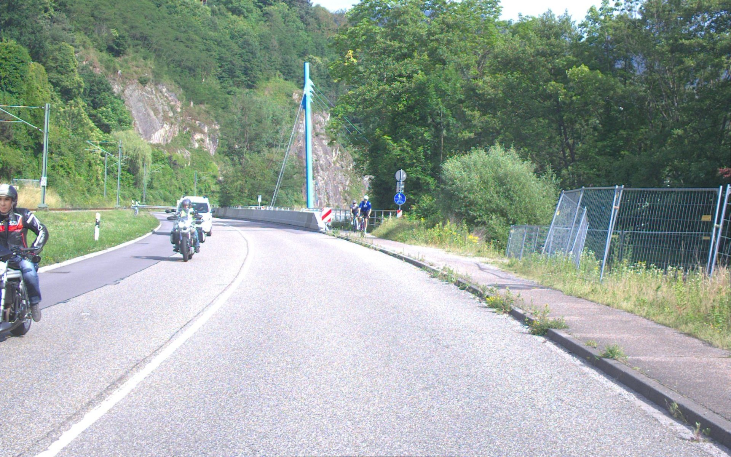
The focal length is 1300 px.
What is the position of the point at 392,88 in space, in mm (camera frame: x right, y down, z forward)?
(1596, -7402, 71563)

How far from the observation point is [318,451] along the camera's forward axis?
318 inches

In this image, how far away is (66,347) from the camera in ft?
45.1

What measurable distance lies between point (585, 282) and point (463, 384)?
435 inches

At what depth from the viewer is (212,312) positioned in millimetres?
18254

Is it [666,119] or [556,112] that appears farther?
[556,112]

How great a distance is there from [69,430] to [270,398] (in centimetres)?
191

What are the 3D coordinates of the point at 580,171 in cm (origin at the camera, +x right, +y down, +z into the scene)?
(1042, -251, 6240)

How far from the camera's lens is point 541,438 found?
28.2 ft

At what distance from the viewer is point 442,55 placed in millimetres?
73352

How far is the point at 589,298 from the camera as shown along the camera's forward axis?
20.2 meters

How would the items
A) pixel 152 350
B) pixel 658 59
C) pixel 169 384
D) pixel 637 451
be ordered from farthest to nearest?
1. pixel 658 59
2. pixel 152 350
3. pixel 169 384
4. pixel 637 451

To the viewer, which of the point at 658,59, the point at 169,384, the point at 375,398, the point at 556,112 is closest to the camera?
the point at 375,398

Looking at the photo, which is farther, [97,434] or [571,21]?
[571,21]

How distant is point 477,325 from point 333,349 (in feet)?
11.3

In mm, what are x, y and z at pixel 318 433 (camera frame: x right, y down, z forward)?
(-301, 1395, 8718)

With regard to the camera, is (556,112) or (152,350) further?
(556,112)

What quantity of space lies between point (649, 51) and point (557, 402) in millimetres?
50658

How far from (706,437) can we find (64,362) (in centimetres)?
657

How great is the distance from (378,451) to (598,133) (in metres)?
58.3

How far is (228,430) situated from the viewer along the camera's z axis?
886cm

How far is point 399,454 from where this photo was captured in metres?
8.07

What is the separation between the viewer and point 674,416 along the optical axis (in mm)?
9659
